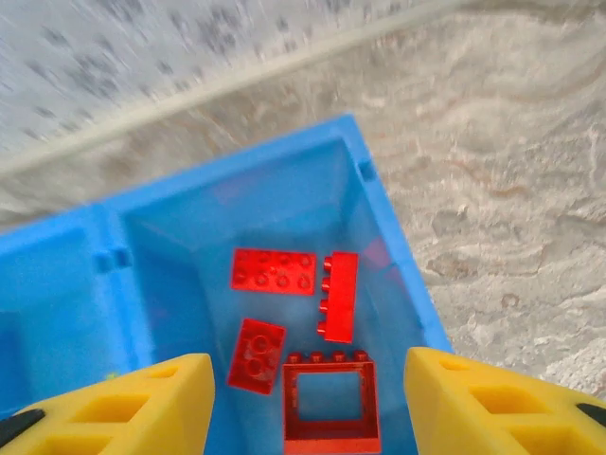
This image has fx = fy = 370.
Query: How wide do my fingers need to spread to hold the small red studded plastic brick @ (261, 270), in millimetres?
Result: About 32 millimetres
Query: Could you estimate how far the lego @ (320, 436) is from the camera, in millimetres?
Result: About 246 millimetres
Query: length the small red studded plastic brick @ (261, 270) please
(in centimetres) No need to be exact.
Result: About 6 centimetres
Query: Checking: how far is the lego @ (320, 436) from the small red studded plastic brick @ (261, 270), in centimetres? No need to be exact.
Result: About 12 centimetres
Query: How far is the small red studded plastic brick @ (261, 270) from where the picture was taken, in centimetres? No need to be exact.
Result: About 28 centimetres
